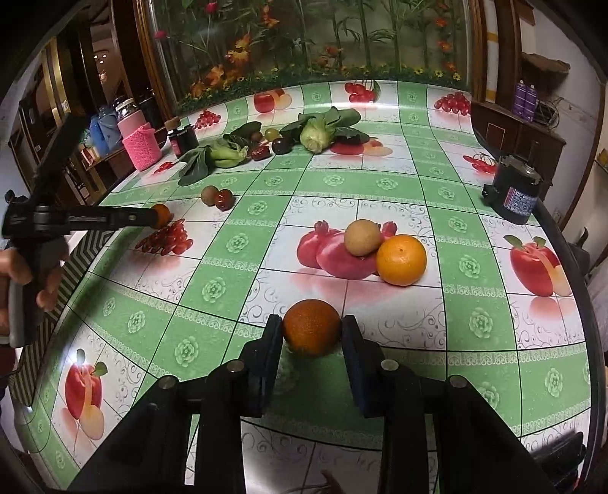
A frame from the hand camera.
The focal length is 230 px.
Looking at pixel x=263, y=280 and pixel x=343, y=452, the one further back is pixel x=263, y=280.
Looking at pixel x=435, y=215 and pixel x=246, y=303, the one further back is pixel x=435, y=215.
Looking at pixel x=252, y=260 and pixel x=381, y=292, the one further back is pixel x=252, y=260.
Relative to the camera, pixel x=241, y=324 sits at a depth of 147 mm.
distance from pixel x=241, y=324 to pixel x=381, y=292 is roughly 96 mm
